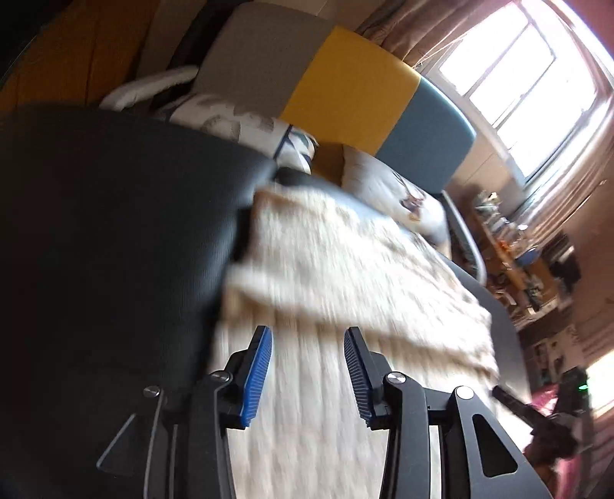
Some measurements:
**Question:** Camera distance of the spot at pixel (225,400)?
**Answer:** 7.1 cm

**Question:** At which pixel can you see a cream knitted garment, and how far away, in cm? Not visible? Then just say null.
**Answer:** (338,261), 22.7 cm

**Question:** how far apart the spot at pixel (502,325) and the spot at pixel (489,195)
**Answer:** 108.4 cm

